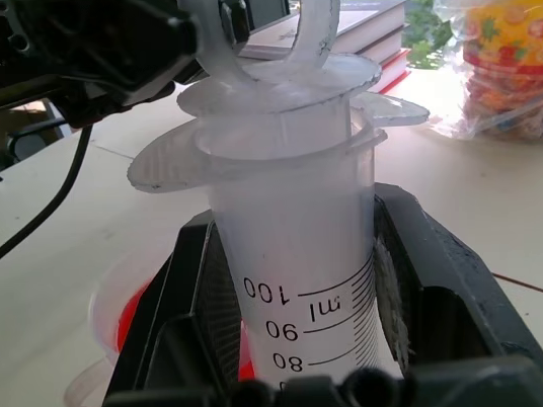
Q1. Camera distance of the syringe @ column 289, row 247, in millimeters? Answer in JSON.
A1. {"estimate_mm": 75}

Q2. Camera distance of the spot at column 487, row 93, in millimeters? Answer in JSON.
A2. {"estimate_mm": 378}

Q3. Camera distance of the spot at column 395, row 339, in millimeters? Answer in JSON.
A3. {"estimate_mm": 75}

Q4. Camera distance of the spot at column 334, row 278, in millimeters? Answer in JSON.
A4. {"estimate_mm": 79}

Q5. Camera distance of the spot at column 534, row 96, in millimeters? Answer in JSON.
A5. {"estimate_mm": 365}

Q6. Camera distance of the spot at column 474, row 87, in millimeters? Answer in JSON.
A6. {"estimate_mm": 385}

